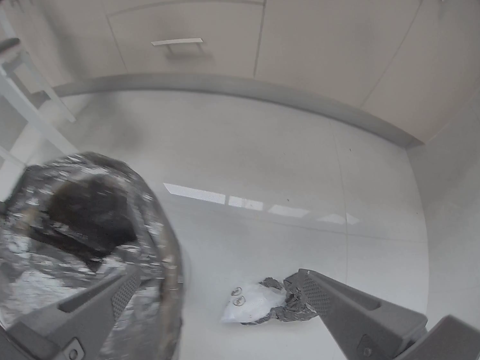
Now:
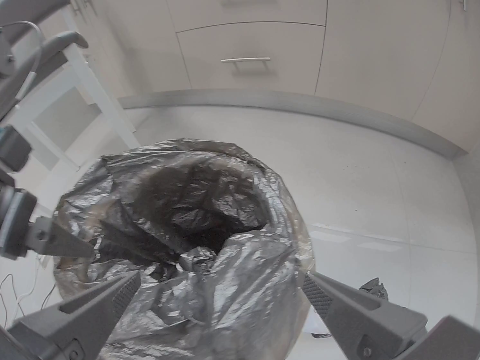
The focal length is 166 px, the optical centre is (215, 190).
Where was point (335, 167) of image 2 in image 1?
[269, 152]
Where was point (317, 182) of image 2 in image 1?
[248, 168]
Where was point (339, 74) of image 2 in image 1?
[278, 56]
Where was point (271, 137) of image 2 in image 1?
[206, 122]
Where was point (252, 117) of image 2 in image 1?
[190, 101]
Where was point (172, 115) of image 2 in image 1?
[111, 101]
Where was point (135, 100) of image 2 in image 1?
[76, 86]
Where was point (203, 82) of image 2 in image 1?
[138, 66]
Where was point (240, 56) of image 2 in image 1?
[173, 38]
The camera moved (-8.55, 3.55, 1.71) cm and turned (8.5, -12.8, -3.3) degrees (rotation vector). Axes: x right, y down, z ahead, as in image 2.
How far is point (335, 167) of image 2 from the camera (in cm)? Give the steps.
In image 1: (269, 152)
Lens distortion: too large to triangulate
Depth ≈ 42.9 cm
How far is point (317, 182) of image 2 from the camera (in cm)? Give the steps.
In image 1: (248, 168)
Lens distortion: too large to triangulate
Depth ≈ 41.7 cm
